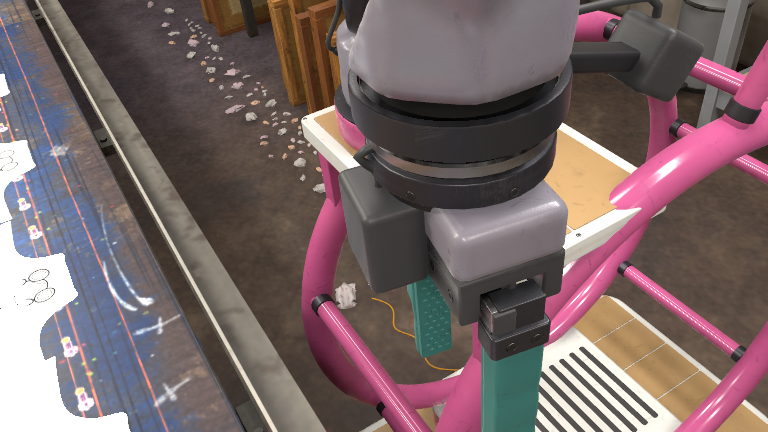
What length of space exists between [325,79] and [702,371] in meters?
1.55

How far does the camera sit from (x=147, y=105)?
298.1cm

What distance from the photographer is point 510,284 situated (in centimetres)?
22.0

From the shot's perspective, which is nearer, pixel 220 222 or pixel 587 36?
pixel 587 36

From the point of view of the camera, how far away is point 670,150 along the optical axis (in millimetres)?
701

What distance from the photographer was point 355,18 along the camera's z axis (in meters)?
0.69

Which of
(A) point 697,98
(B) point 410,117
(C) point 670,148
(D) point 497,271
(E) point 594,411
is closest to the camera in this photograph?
(B) point 410,117

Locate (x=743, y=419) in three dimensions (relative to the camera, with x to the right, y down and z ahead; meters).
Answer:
(0.729, 0.413, 1.372)

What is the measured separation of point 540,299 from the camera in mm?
218

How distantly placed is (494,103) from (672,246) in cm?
202.7

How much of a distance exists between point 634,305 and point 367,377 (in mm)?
1214

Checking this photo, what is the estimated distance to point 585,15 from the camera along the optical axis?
3.262 ft

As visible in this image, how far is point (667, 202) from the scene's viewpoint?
0.69m

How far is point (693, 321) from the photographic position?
51.64 inches

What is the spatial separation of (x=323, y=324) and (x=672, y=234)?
1.43m

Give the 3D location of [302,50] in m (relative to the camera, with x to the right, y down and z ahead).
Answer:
(-0.305, -0.619, 2.529)

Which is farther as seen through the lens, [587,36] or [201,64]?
[201,64]

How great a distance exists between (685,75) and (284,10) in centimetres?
252.0

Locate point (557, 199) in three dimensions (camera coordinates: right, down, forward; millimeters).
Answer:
(54, -5, 210)

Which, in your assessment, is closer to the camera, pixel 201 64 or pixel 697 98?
pixel 697 98

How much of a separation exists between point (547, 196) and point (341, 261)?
75.31 inches

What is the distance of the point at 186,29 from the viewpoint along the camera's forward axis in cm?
357.3

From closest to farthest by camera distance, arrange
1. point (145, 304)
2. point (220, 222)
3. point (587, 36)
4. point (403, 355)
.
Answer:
point (145, 304)
point (587, 36)
point (403, 355)
point (220, 222)
